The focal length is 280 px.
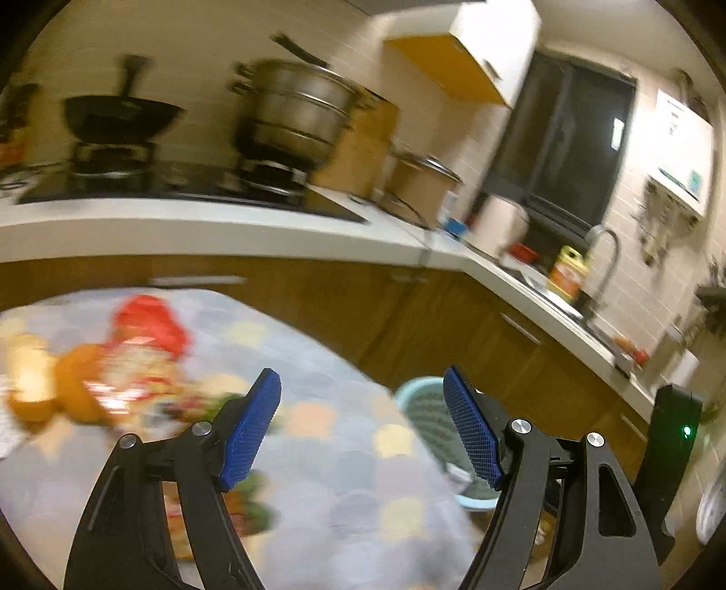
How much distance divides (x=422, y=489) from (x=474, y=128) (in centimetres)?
140.1

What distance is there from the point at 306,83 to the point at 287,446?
0.644 m

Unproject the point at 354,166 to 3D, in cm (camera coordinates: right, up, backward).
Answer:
(-3.4, 52.9, -100.4)

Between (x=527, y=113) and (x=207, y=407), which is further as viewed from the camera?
(x=527, y=113)

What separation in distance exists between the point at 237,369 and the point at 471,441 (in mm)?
252

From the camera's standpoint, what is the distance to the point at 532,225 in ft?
3.867

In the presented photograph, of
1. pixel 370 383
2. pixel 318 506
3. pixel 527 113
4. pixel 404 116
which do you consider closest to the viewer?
pixel 318 506

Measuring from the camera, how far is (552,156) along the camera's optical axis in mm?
1057

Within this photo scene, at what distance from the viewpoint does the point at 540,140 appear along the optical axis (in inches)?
43.80

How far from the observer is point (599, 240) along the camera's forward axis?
0.881m

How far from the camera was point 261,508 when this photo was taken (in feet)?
0.521

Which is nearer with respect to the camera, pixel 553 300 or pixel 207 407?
pixel 207 407

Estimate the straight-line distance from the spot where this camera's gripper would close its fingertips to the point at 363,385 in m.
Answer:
0.207

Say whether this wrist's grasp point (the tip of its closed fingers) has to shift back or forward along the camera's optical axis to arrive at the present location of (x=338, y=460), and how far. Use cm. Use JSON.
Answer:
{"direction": "forward", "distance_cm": 9.6}

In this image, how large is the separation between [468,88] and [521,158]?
1.751 ft

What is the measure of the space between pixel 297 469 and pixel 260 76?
70.3 centimetres

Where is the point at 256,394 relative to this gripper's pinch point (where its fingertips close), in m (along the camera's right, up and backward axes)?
(-0.038, 0.001, 0.039)

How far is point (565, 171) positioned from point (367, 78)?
1.047 meters

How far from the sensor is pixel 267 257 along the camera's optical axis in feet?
1.368

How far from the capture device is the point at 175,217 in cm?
28.2

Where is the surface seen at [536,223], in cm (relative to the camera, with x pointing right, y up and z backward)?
(86.2, 38.9, -115.4)

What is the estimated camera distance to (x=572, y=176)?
99.7cm

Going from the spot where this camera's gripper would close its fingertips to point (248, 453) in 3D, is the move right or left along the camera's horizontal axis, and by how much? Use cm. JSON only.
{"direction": "left", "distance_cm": 3.6}

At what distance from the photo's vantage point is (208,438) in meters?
0.064

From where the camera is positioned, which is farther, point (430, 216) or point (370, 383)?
point (430, 216)

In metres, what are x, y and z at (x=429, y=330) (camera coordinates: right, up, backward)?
(0.233, -0.102, -0.951)

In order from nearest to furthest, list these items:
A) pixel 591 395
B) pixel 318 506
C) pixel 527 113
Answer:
1. pixel 318 506
2. pixel 591 395
3. pixel 527 113
